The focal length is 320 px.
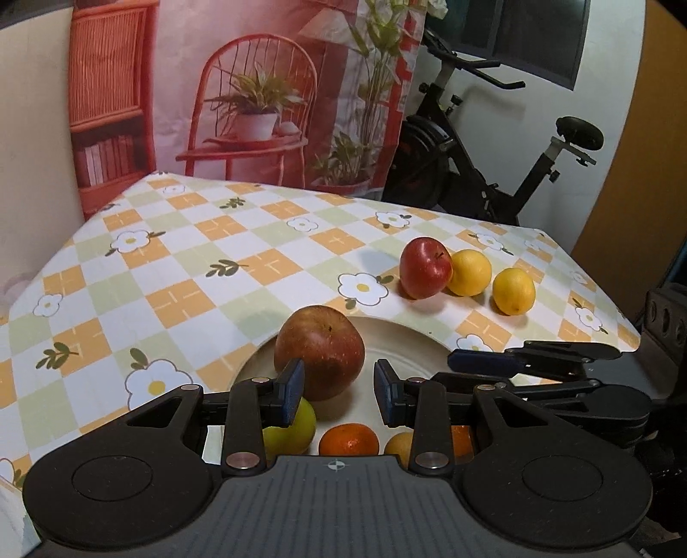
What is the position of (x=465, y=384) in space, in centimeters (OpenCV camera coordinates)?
(7.9, 5.8, 18.2)

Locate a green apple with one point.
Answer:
[288,429]

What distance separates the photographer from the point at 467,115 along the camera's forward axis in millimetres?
1338

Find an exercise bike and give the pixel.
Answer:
(469, 170)

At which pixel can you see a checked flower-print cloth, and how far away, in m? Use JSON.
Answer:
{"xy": [193, 265], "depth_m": 0.327}

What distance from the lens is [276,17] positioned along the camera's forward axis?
24.64 inches

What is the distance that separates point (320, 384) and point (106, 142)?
2.426ft

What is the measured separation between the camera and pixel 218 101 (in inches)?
27.42

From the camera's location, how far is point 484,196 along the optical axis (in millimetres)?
1024

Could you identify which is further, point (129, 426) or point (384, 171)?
point (384, 171)

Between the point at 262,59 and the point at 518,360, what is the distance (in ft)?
2.966

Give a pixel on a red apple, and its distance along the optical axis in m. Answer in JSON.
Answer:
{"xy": [425, 268], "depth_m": 0.314}

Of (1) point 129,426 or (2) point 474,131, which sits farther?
(2) point 474,131

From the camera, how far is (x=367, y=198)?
1.391 metres

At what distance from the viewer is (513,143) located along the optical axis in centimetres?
121.9

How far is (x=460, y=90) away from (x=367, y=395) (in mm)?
1639

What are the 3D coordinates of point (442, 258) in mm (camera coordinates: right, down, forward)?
(110, -34, 324)

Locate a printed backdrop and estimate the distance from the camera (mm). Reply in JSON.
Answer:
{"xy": [257, 85], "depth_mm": 741}

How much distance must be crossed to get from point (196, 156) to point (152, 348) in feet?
2.300

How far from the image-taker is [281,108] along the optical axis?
2.761 feet

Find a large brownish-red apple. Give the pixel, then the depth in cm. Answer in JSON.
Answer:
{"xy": [320, 350], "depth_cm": 19.4}

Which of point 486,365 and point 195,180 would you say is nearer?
point 486,365

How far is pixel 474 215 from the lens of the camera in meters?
1.257
